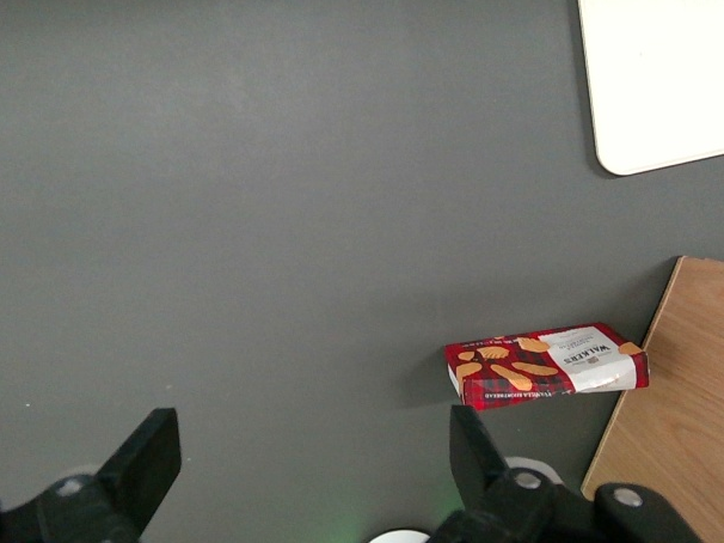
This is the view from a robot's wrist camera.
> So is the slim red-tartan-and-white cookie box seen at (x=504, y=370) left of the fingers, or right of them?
right
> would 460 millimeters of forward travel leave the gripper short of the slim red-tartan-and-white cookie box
nope
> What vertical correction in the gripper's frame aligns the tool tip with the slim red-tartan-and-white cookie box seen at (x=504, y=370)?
135 millimeters down
